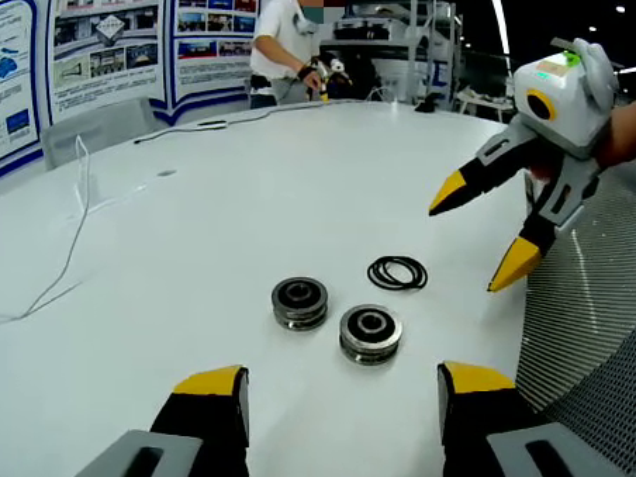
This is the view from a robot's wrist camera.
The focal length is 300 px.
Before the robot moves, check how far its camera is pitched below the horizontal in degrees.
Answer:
32
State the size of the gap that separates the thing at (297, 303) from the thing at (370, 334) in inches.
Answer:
0.7
